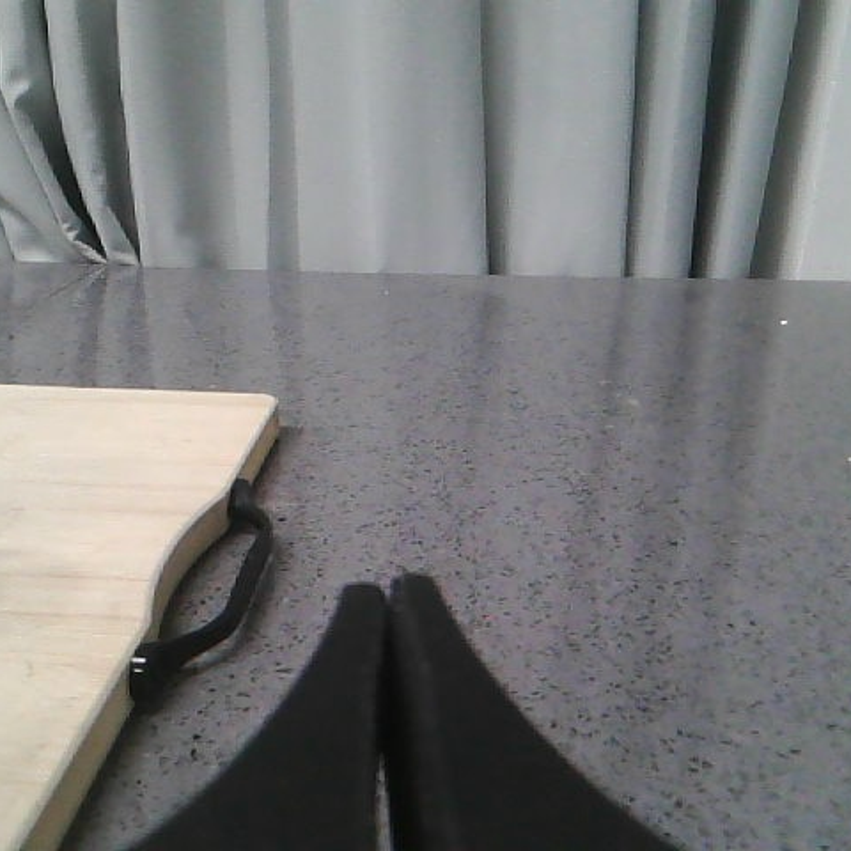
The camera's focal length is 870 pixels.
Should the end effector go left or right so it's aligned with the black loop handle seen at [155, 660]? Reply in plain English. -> left
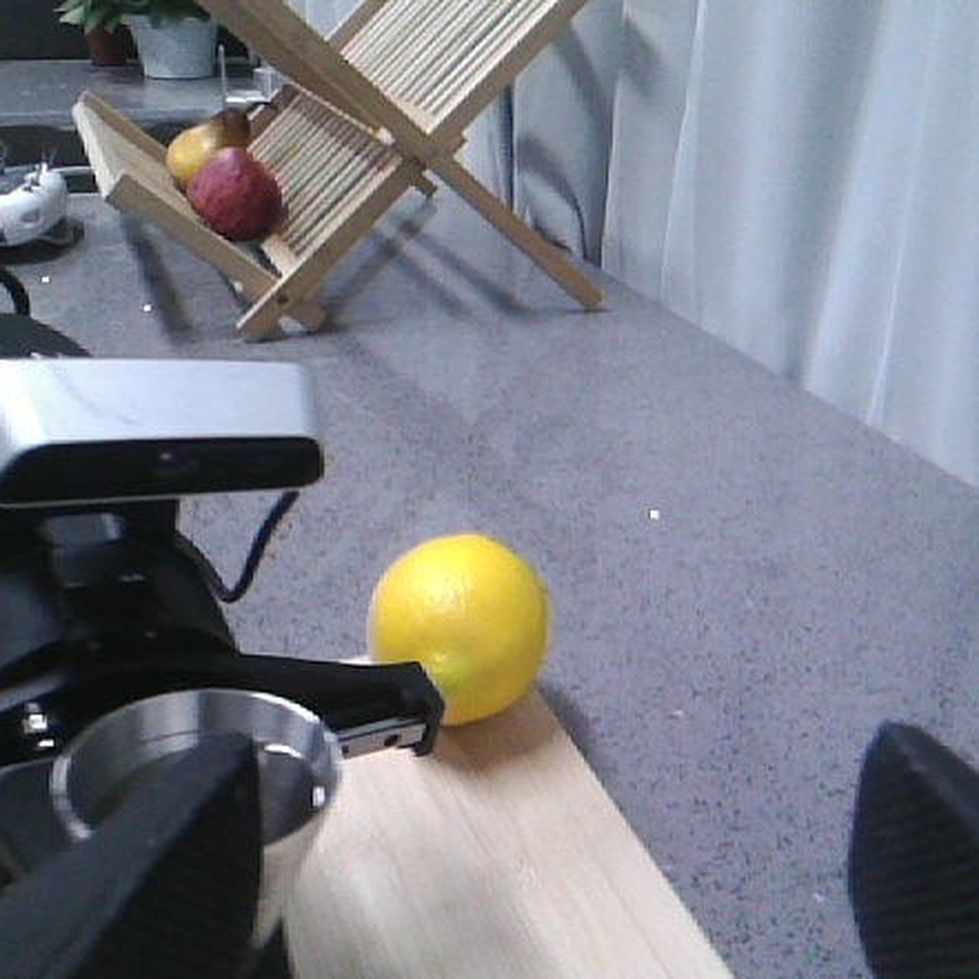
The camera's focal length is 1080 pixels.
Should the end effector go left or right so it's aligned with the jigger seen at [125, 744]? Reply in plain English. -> left
